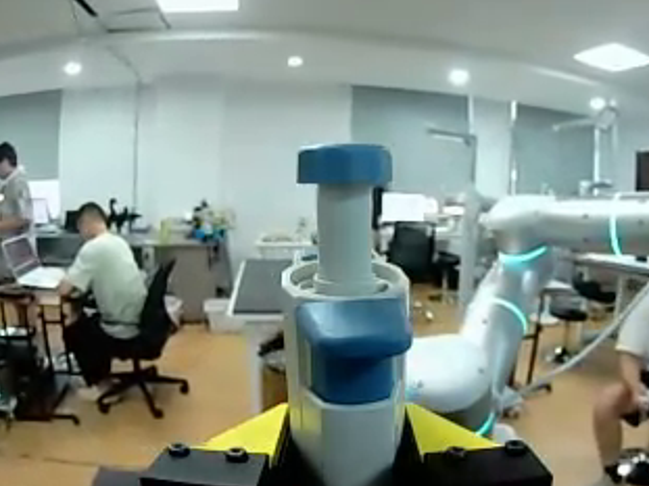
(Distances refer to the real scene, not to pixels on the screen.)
The estimated distance from point <142, 299> to point <13, 447> is 3.7 ft.
Along the camera's viewing axis, point <305, 96> is 17.2 ft out.
From the viewpoint of this photo, point <13, 447> is 5.6 ft away.
